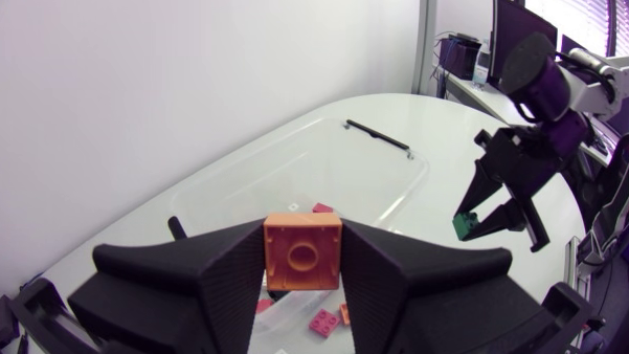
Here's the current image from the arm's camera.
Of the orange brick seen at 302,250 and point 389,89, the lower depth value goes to the orange brick seen at 302,250.
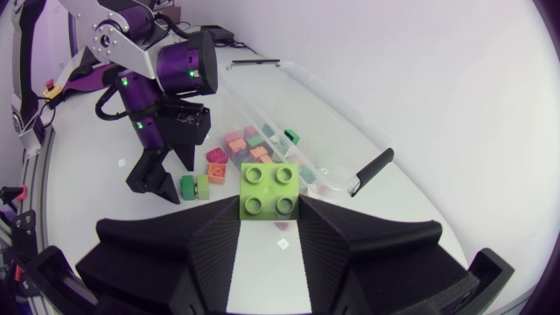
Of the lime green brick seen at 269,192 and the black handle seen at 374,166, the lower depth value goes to the lime green brick.
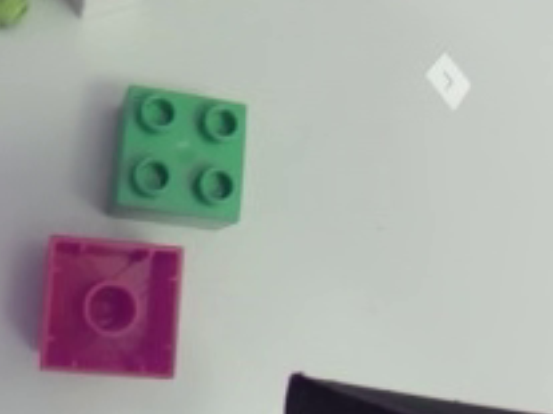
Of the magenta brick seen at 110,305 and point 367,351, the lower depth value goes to the magenta brick seen at 110,305.
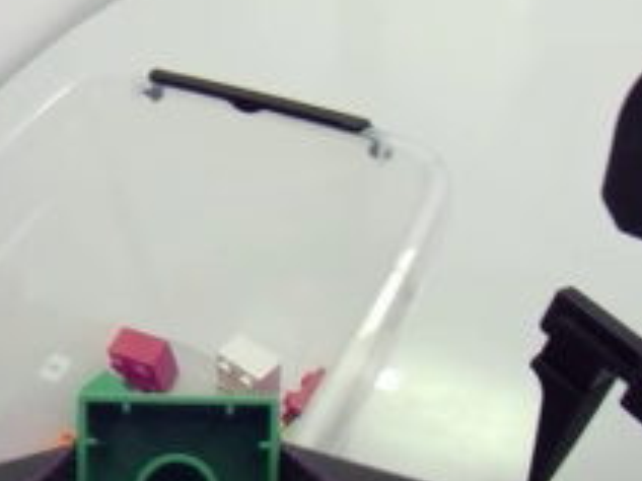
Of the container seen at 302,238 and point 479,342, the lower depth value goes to the container seen at 302,238.
